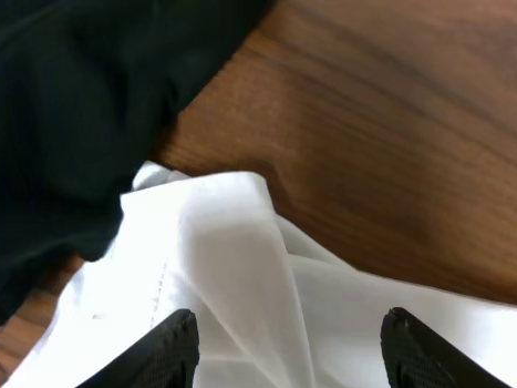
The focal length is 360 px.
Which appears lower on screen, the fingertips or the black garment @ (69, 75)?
The fingertips.

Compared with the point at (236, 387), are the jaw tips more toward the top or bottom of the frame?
Top.

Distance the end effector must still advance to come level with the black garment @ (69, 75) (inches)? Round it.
Approximately 2 inches.

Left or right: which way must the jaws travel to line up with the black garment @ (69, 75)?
Left.

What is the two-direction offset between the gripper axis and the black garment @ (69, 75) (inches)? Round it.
3 inches to the left / 2 inches up.

